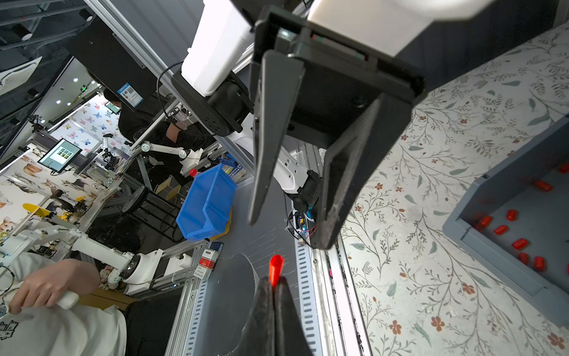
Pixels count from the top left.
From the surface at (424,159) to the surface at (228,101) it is 19.1 inches.
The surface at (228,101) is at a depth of 13.7 inches.
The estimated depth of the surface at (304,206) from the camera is 19.2 inches.
